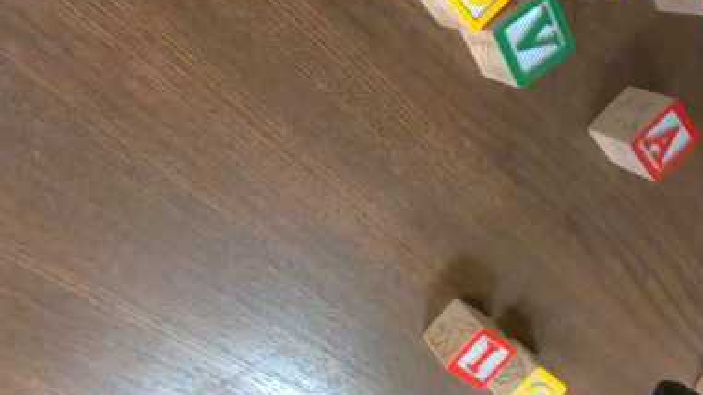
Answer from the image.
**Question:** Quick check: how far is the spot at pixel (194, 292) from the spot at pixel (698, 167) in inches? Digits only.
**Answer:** 11.2

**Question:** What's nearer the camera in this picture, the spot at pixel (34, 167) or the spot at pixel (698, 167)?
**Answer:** spot at pixel (34, 167)

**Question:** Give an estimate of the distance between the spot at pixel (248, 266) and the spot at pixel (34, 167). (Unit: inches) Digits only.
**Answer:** 4.1

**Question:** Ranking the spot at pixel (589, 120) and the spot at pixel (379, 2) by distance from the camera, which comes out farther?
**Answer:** spot at pixel (589, 120)

